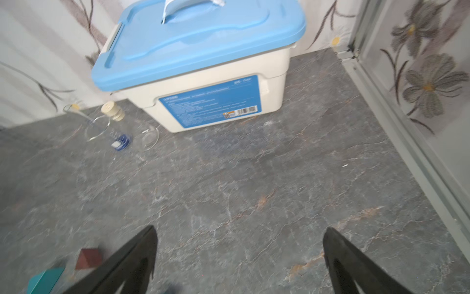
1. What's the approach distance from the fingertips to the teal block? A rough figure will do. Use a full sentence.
The approach-axis offset between the TCP and the teal block is 9cm.
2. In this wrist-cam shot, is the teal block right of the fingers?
No.
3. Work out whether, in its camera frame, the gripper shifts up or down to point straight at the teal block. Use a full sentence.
For the fingers to point right at the teal block, the wrist-cam view says move down.
